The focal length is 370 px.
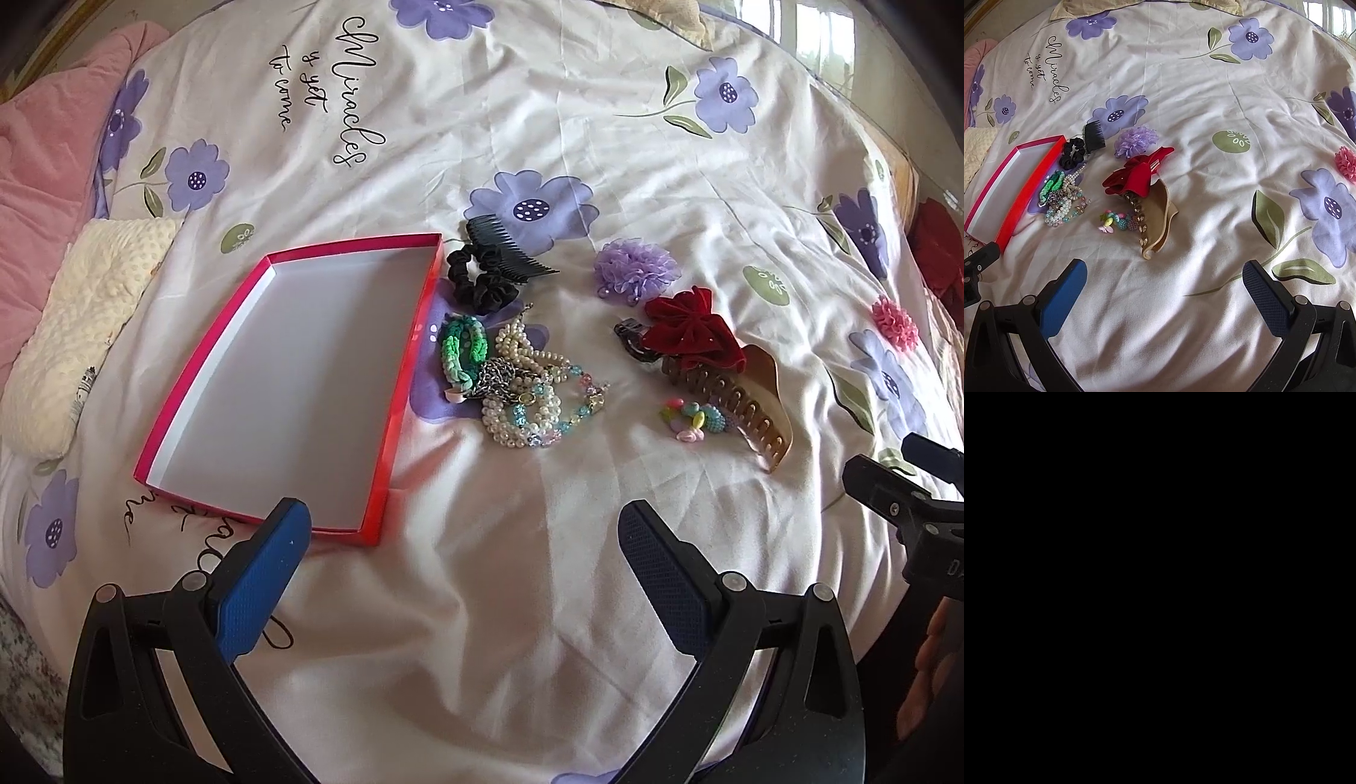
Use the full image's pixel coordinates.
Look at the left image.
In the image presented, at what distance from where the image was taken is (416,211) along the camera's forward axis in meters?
0.406

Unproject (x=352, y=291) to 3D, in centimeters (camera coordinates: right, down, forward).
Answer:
(-10.9, -10.2, 34.0)

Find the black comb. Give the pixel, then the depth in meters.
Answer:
[512, 250], 0.381 meters

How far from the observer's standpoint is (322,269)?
36.8 centimetres

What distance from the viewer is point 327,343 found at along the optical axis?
30.0 cm

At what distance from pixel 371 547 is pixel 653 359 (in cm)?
24.2

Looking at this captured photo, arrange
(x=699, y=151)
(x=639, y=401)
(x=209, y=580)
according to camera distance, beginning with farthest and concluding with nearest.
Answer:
(x=699, y=151), (x=639, y=401), (x=209, y=580)

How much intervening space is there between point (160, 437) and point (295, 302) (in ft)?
0.620

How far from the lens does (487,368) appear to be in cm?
26.9

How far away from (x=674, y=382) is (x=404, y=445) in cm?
20.0

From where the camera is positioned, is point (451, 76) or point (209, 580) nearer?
point (209, 580)

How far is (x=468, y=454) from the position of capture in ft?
0.770

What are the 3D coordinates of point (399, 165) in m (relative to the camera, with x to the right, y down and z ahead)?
(-0.088, -0.308, 0.423)

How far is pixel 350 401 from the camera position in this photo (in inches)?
10.22

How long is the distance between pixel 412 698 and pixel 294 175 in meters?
0.612

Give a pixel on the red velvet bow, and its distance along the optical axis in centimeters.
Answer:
(693, 335), 22.3 centimeters

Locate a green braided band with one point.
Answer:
(462, 351)

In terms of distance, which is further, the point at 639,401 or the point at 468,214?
the point at 468,214

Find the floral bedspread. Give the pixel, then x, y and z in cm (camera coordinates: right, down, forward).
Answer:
(542,574), at (3.9, 8.8, 16.7)

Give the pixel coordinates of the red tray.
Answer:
(289, 387)

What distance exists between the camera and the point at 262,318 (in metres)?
0.334

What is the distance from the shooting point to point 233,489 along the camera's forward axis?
0.718ft
